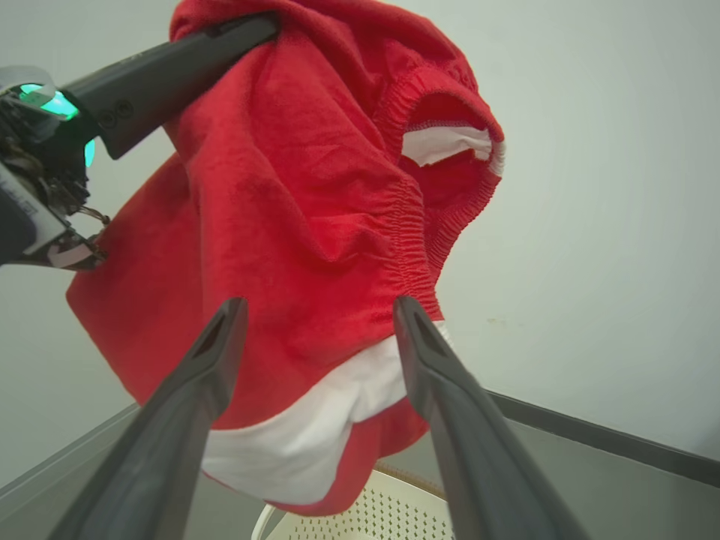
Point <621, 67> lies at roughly 451 mm from the camera.
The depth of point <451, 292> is 686 mm.
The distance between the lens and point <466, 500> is 59 mm.
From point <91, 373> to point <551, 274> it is 880 mm.
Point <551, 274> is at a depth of 578 mm.
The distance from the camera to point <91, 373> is 695 mm.
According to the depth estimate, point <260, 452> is 124 mm from the camera.
